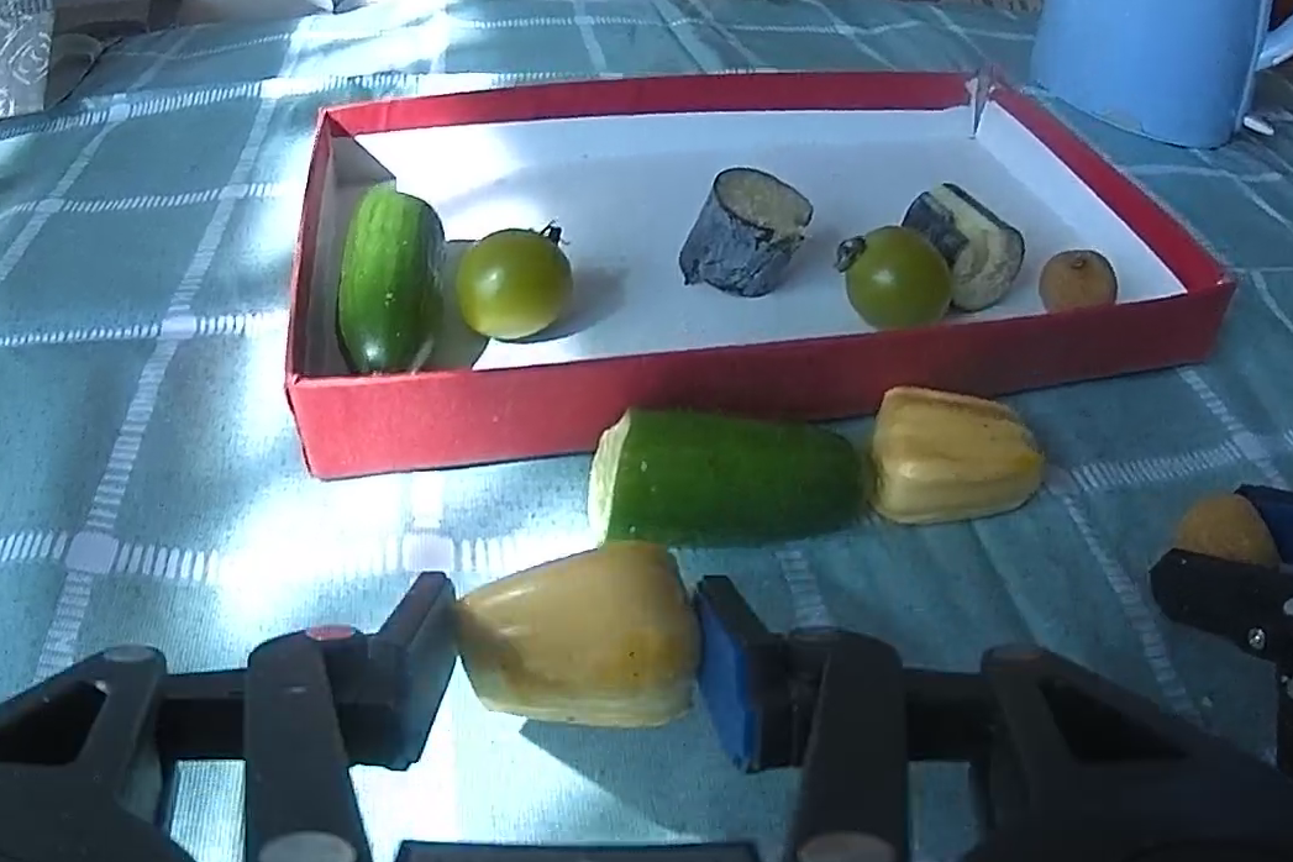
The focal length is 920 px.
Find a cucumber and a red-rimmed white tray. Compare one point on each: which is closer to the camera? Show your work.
Cucumber: pixel (672, 473), depth: about 20.8 cm
Red-rimmed white tray: pixel (618, 162), depth: about 38.5 cm
Comparison: 20.8 < 38.5
Closer to the camera: cucumber
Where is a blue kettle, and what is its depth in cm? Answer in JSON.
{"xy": [1152, 38], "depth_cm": 44.4}
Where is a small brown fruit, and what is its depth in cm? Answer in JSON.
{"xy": [1077, 278], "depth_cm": 28.4}
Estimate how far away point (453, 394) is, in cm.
22.7
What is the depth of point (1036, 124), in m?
0.374
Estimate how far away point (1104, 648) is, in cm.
19.6
